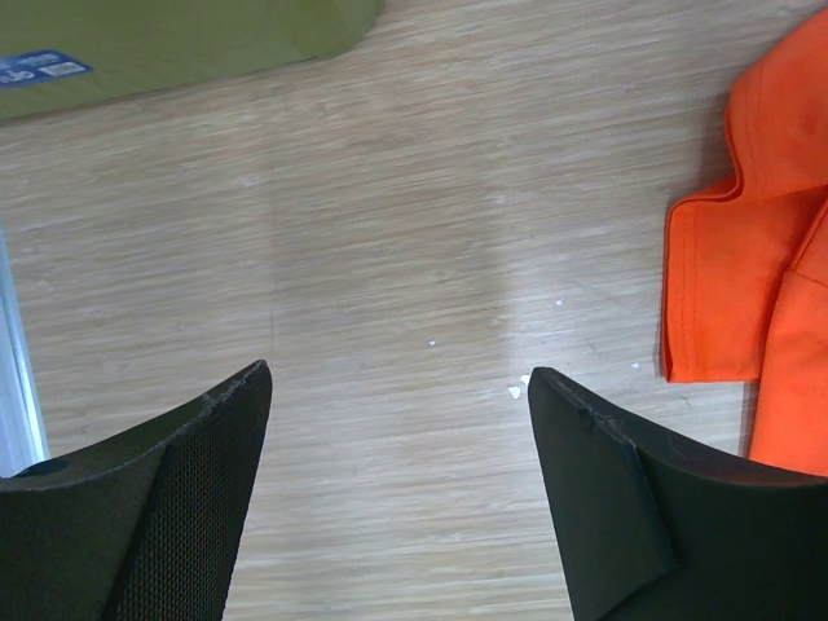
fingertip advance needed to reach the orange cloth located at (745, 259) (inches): 5.1
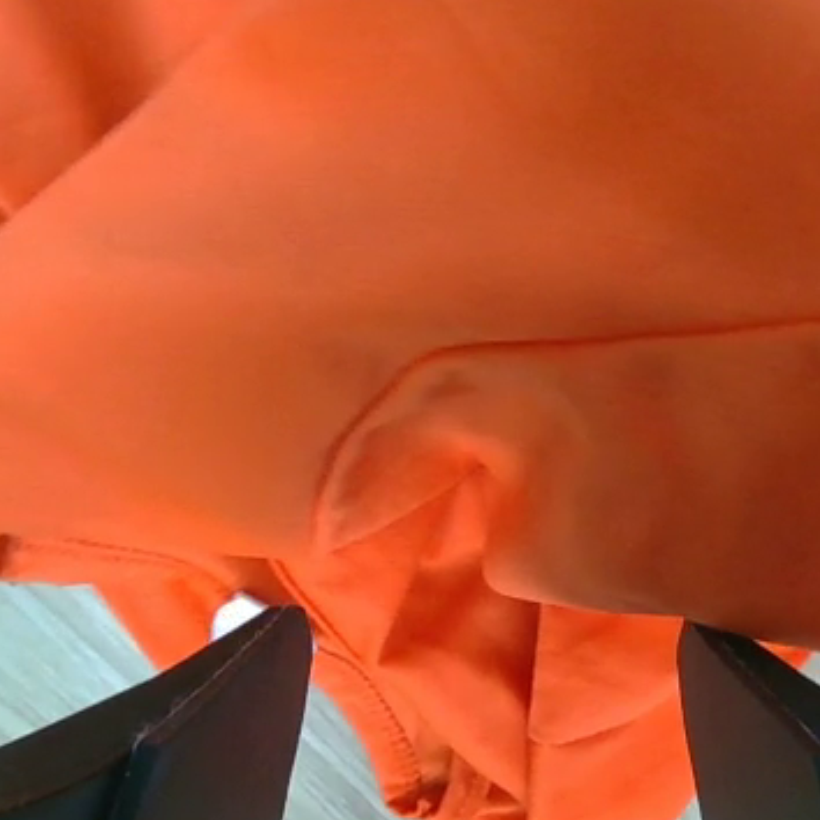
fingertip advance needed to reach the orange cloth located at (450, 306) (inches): 1.3
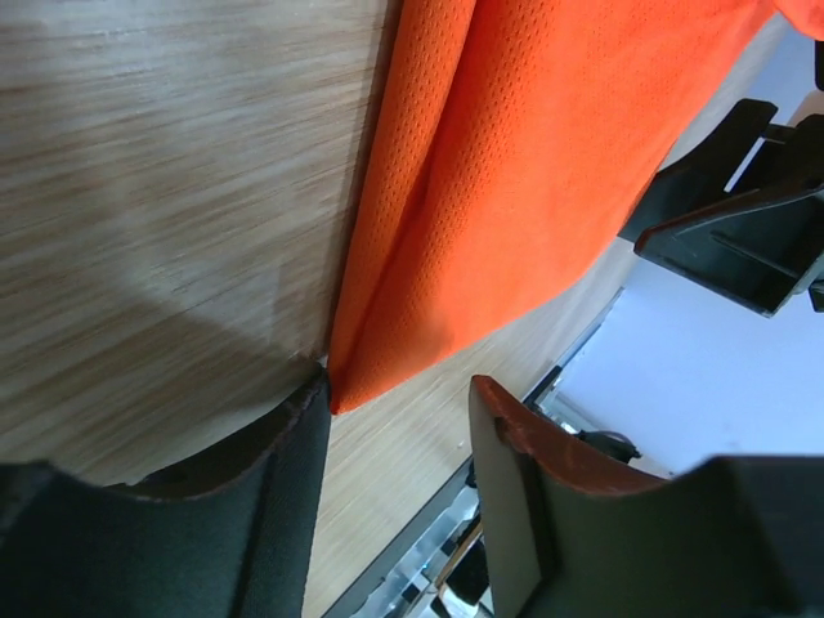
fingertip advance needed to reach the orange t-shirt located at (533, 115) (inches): 1.0
